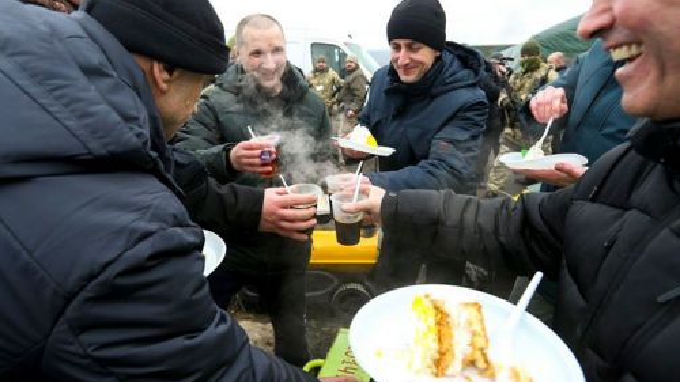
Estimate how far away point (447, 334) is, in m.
0.56
